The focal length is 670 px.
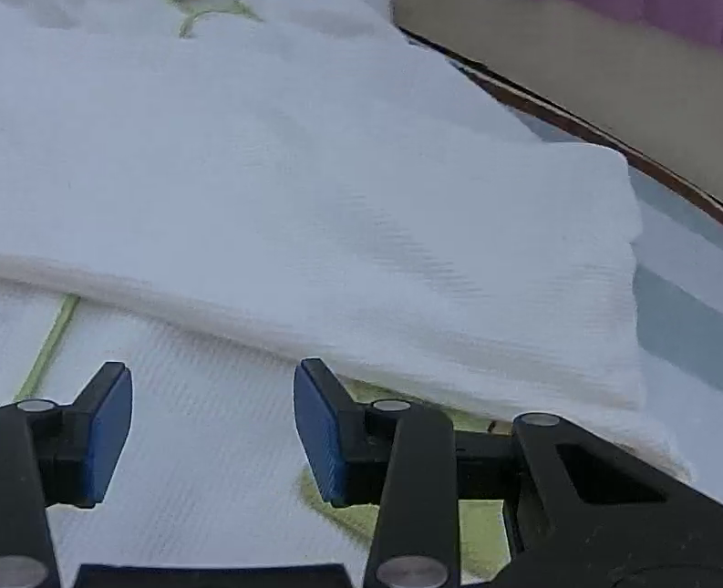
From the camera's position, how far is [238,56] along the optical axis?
0.322m

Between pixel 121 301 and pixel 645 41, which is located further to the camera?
pixel 645 41

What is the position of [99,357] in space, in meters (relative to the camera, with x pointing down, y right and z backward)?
(0.023, -0.087, -0.215)

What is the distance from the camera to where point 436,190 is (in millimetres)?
308

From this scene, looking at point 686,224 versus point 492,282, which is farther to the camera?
point 686,224

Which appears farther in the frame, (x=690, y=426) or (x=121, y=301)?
(x=690, y=426)

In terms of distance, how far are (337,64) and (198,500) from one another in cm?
24.0

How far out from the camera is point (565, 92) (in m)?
0.432

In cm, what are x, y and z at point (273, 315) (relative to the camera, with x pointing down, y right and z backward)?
(0.8, -3.1, -24.2)

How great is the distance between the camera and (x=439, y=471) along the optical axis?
83 mm

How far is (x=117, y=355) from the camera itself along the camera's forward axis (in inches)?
8.57

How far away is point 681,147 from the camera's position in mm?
428

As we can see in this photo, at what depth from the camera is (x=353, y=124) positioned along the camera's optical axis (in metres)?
0.323

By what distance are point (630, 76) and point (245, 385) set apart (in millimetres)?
331

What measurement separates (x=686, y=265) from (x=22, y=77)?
38.9 centimetres

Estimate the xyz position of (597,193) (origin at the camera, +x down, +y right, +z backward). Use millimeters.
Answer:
(-49, 126, -340)

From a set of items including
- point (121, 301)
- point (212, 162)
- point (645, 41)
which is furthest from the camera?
point (645, 41)

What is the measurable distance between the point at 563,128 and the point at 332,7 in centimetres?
17.6

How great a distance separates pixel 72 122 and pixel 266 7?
0.153 m

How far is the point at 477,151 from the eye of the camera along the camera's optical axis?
333 millimetres

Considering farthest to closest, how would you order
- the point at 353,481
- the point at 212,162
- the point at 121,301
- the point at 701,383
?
the point at 701,383 → the point at 212,162 → the point at 121,301 → the point at 353,481

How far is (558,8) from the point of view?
397 millimetres

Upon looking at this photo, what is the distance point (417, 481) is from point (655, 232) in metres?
0.371
